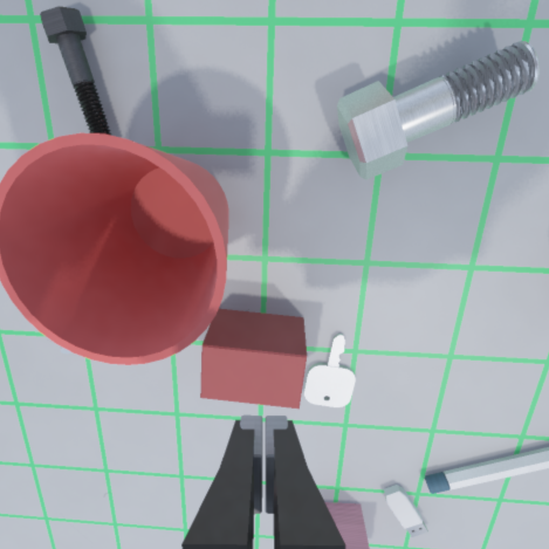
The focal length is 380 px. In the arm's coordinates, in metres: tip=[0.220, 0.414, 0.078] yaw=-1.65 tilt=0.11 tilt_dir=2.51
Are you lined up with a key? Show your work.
Key: pixel (330, 379)
Where the gripper would land: (274, 309)
Gap right in the picture ~ 0.035 m
Gap up in the picture ~ -0.043 m
Picture right, in the arm's axes = (cos(yaw), sin(yaw)) = (cos(-1.65), sin(-1.65)) = (-0.079, -0.997)
Picture up, in the arm's axes = (-sin(yaw), cos(yaw)) = (0.997, -0.079)
Move = gap right * picture right + gap up * picture up = 0.035 * (-0.079, -0.997) + (-0.043) * (0.997, -0.079) = (-0.046, -0.031) m
New position = tip + move = (0.220, 0.414) + (-0.046, -0.031) = (0.174, 0.383) m
Distance to move = sqrt((-0.046)**2 + (-0.031)**2) = 0.055 m
Lined up (within 0.02 m)? 0.055 >= 0.02, so no
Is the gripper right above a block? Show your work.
Block: pixel (254, 358)
Where the gripper would land: (274, 309)
Gap right in the picture ~ -0.008 m
Gap up in the picture ~ -0.007 m
Picture right, in the arm's axes = (cos(yaw), sin(yaw)) = (cos(-1.65), sin(-1.65)) = (-0.079, -0.997)
Picture up, in the arm's axes = (-sin(yaw), cos(yaw)) = (0.997, -0.079)
Move = gap right * picture right + gap up * picture up = -0.008 * (-0.079, -0.997) + (-0.007) * (0.997, -0.079) = (-0.006, 0.009) m
New position = tip + move = (0.220, 0.414) + (-0.006, 0.009) = (0.214, 0.423) m
Distance to move = sqrt((-0.006)**2 + 0.009**2) = 0.011 m
Lined up (within 0.02 m)? 0.011 < 0.02, so yes
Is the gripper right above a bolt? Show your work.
Bolt: pixel (430, 105)
Where the gripper would land: (274, 309)
Gap right in the picture ~ 0.061 m
Gap up in the picture ~ 0.102 m
Picture right, in the arm's axes = (cos(yaw), sin(yaw)) = (cos(-1.65), sin(-1.65)) = (-0.079, -0.997)
Picture up, in the arm's axes = (-sin(yaw), cos(yaw)) = (0.997, -0.079)
Move = gap right * picture right + gap up * picture up = 0.061 * (-0.079, -0.997) + 0.102 * (0.997, -0.079) = (0.097, -0.069) m
New position = tip + move = (0.220, 0.414) + (0.097, -0.069) = (0.317, 0.345) m
Distance to move = sqrt(0.097**2 + (-0.069)**2) = 0.119 m
Lined up (within 0.02 m)? 0.119 >= 0.02, so no
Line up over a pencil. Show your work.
Pencil: pixel (527, 462)
Where the gripper would land: (274, 309)
Gap right in the picture ~ 0.155 m
Gap up in the picture ~ -0.094 m
Picture right, in the arm's axes = (cos(yaw), sin(yaw)) = (cos(-1.65), sin(-1.65)) = (-0.079, -0.997)
Picture up, in the arm's axes = (-sin(yaw), cos(yaw)) = (0.997, -0.079)
Move = gap right * picture right + gap up * picture up = 0.155 * (-0.079, -0.997) + (-0.094) * (0.997, -0.079) = (-0.106, -0.147) m
New position = tip + move = (0.220, 0.414) + (-0.106, -0.147) = (0.114, 0.267) m
Distance to move = sqrt((-0.106)**2 + (-0.147)**2) = 0.181 m
Lined up before the move (within 0.02 m)? 0.181 >= 0.02, so no
